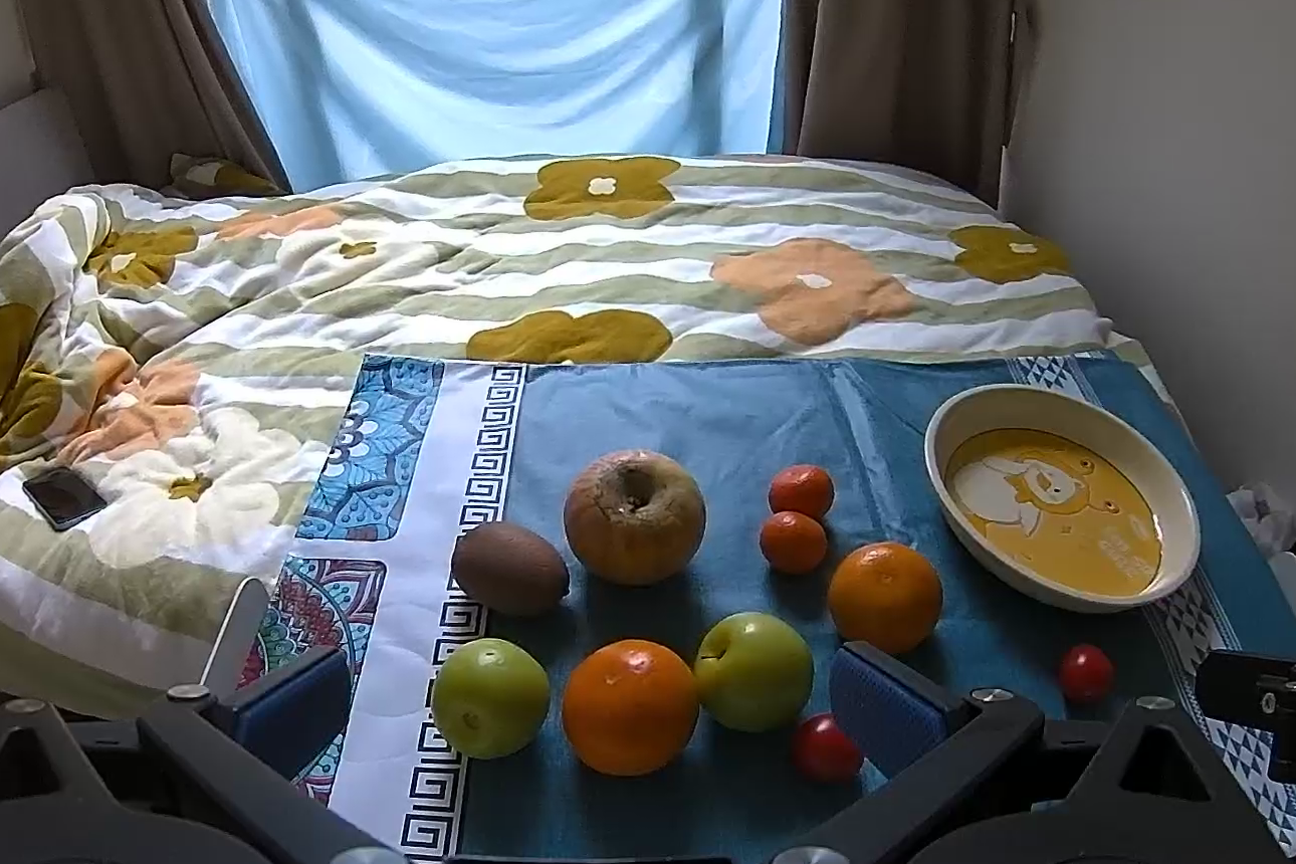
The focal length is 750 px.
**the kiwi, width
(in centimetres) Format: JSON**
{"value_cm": 6.3}

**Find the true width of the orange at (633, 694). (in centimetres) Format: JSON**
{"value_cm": 5.8}

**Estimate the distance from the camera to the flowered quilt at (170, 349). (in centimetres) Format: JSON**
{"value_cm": 100.9}

